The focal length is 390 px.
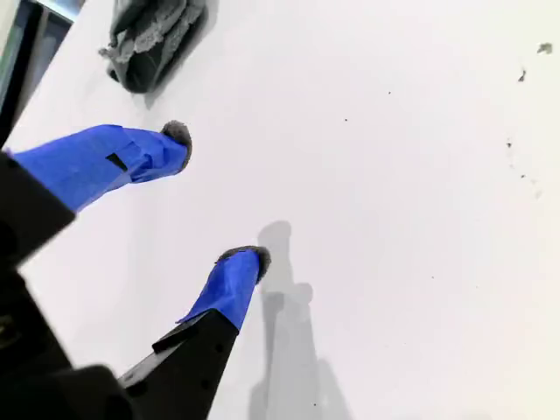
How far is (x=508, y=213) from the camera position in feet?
0.36

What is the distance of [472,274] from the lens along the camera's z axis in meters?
0.11

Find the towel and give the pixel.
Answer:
(153, 39)
